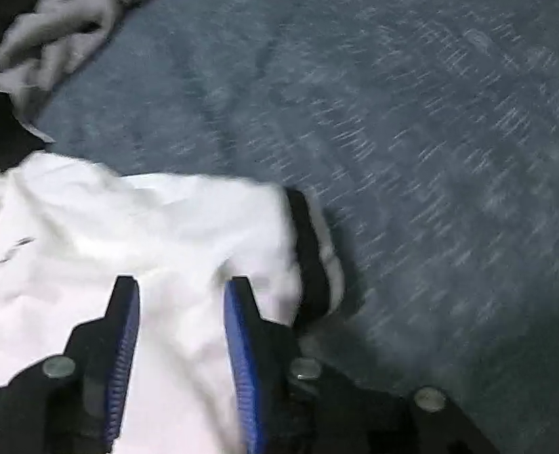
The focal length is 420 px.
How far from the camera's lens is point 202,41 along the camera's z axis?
329mm

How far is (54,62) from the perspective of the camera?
1.193 feet

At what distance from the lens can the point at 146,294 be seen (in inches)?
7.75

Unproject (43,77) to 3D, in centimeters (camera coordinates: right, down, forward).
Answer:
(-23.5, -15.2, 35.4)

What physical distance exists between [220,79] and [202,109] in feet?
0.103

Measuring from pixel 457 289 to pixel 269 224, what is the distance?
0.087m

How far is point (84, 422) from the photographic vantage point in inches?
2.59

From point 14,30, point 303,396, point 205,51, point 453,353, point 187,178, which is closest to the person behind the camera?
point 303,396

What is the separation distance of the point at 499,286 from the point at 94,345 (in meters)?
0.158

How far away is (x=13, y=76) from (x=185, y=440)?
15.48 inches

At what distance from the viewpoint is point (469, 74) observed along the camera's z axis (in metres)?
0.222

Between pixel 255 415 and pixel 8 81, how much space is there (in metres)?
0.433

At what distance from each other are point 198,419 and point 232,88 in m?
0.216

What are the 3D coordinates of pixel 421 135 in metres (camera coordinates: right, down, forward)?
(0.078, -0.047, 0.214)

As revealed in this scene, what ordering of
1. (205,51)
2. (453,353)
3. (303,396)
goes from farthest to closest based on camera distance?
(205,51) → (453,353) → (303,396)

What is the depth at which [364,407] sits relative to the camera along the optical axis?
0.252 feet

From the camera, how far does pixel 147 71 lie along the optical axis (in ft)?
1.075

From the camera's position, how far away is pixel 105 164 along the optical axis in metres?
0.277

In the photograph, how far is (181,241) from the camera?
205 millimetres

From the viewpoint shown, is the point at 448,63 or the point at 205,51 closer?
the point at 448,63

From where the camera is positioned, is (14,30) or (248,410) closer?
(248,410)

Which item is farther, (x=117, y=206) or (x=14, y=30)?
(x=14, y=30)

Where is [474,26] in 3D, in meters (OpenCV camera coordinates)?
(0.141, -0.127, 0.239)
